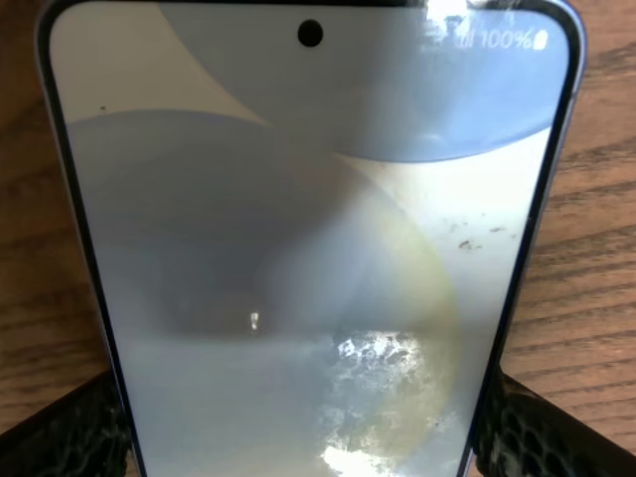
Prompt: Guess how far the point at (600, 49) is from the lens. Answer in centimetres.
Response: 6.8 cm

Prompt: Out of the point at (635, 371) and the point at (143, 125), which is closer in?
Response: the point at (143, 125)

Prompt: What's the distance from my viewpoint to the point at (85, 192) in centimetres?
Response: 6.5 cm

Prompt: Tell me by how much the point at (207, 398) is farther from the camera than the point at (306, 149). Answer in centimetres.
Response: 2.3 cm

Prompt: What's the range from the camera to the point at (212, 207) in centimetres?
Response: 6.6 cm

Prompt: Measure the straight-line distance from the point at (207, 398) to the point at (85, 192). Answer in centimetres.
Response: 4.5 cm

